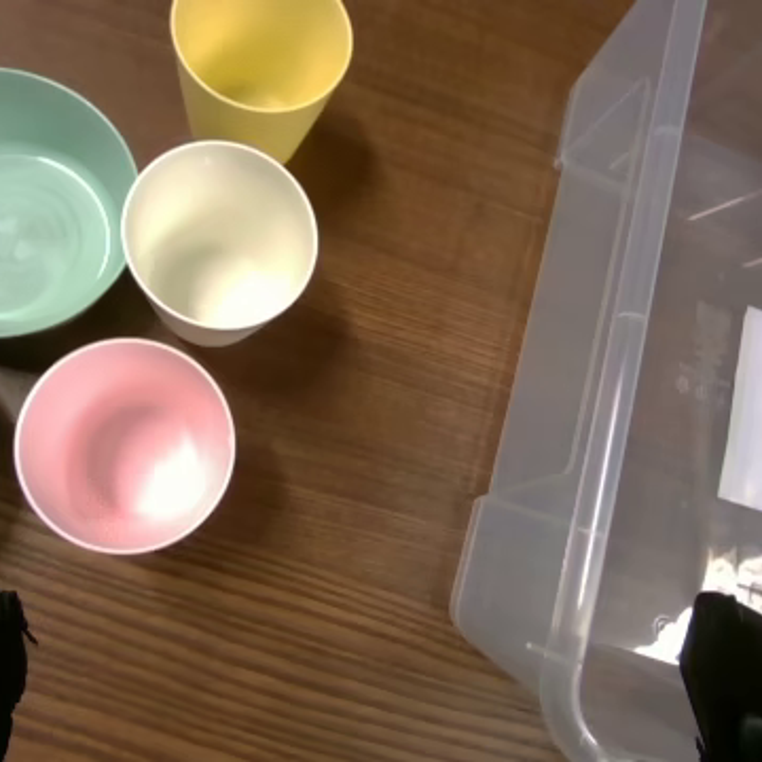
### Drawing a vertical divider line midway between the pink cup located at (128,447) and the yellow cup located at (263,66), which side of it is the yellow cup located at (263,66) on, right or left?
right

### Pushing it toward the image centre, which direction does the container located at (612,487) go: right or left?
left

### If the wrist camera rolled 180 degrees about its lens axis, on which side of the yellow cup located at (263,66) would the pink cup located at (128,447) appear, right or left?
right

